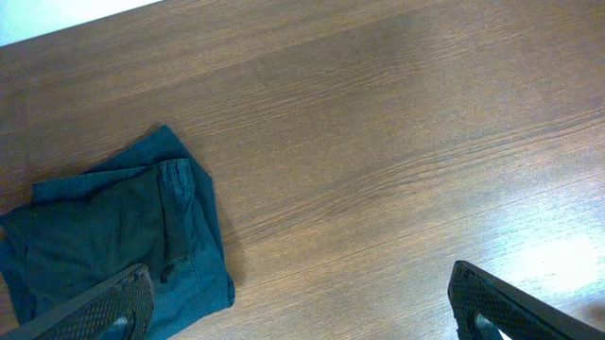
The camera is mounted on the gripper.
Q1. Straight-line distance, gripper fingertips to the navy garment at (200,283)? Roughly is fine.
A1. 35 centimeters

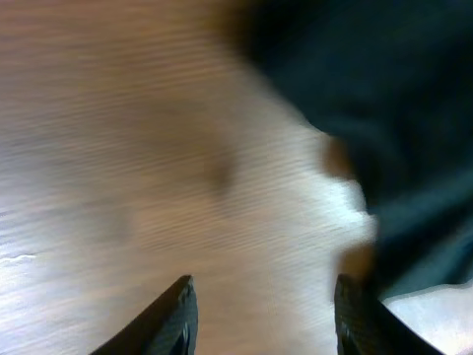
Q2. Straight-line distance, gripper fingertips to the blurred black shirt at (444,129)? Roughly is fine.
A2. 9 centimeters

